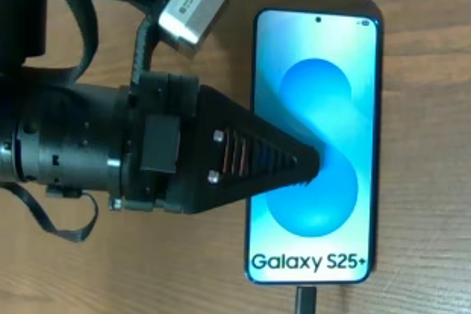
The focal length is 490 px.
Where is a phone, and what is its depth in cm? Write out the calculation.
Pixel: (309, 241)
Edge pixels: (308, 282), (319, 12)
Apparent span = sqrt((319 - 308)^2 + (282 - 12)^2) = 270 px
Actual span ≈ 15.6 cm
Distance from the camera = focal length * actual span / apparent span = 490 * 15.6 / 270 = 28.3 cm
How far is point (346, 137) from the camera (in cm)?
28.3
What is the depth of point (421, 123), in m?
0.273
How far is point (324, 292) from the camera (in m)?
0.317
